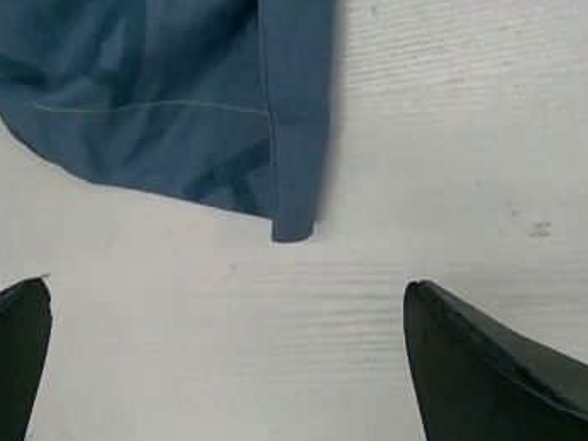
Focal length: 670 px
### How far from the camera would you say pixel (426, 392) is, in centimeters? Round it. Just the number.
14

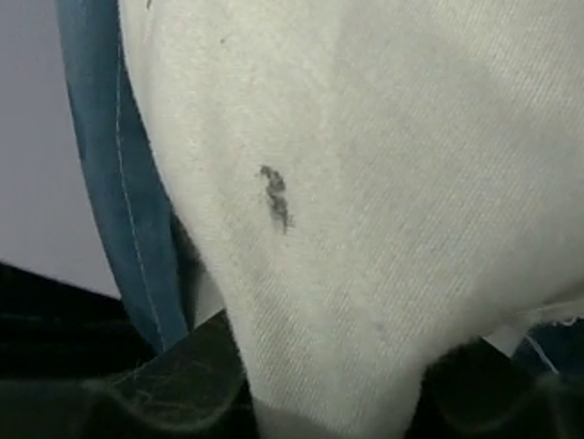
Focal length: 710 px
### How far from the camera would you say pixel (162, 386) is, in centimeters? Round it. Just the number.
8

